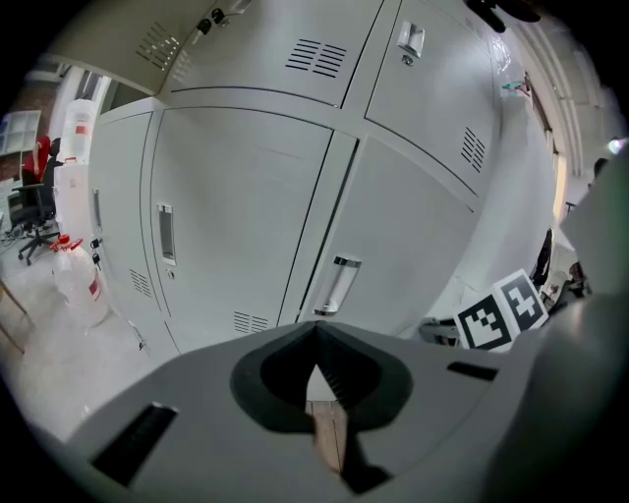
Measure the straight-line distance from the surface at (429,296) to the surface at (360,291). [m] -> That's roughly 0.176 m.
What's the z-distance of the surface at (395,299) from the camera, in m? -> I'd say 0.236 m.
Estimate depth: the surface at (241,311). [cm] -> About 24.2 cm.
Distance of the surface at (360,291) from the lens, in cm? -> I'd estimate 21.6 cm.
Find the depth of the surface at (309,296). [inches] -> Approximately 8.4 in.
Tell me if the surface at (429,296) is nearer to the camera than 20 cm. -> no
